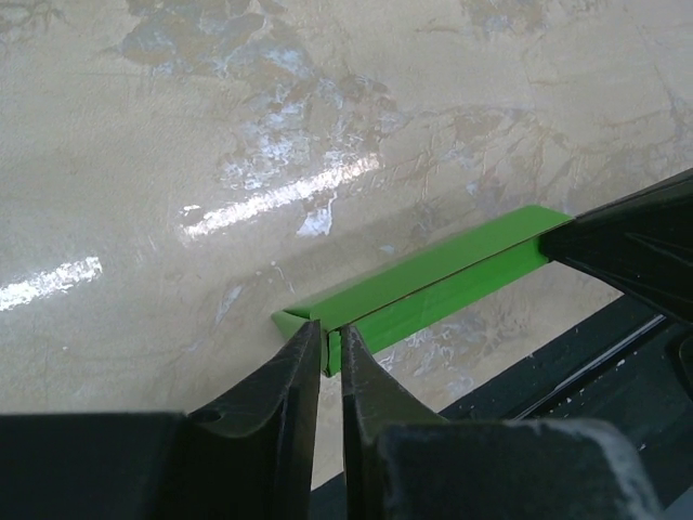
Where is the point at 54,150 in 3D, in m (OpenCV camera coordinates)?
(-0.153, -0.058, 0.214)

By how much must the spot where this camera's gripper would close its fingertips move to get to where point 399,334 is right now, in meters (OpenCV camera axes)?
(0.027, 0.005, 0.027)

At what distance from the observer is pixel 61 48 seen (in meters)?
0.218

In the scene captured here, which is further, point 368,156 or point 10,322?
point 368,156

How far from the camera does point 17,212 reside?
8.15 inches

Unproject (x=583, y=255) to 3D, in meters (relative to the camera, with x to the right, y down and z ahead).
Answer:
(0.103, -0.004, 0.187)

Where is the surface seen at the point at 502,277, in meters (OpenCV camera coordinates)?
(0.068, 0.007, 0.193)

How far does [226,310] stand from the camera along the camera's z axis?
9.22 inches

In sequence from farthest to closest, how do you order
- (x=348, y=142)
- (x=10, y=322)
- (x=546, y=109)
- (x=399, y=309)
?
(x=546, y=109)
(x=348, y=142)
(x=10, y=322)
(x=399, y=309)

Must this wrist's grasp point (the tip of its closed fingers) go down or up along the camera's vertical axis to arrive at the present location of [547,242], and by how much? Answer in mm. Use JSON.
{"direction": "up", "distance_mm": 34}

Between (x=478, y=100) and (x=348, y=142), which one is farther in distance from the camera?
(x=478, y=100)

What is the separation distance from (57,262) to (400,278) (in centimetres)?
17.3

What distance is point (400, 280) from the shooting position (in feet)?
0.558

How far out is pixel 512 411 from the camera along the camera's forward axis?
0.943ft

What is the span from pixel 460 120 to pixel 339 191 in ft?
0.341

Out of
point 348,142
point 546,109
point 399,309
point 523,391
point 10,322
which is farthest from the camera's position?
point 546,109

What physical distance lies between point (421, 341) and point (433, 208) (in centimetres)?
8.7

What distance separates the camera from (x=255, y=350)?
9.34 inches

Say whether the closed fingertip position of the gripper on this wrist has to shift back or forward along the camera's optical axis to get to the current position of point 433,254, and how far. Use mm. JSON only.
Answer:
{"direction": "forward", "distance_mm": 35}

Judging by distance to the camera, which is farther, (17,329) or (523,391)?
(523,391)

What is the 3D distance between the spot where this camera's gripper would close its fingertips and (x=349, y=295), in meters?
0.025

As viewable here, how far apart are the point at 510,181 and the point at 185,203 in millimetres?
217

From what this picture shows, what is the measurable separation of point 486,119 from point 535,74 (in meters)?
0.061

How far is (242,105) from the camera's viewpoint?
0.245 meters

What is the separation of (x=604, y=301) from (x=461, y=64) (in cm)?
20.6

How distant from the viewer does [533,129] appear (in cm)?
31.0

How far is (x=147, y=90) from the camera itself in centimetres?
23.0
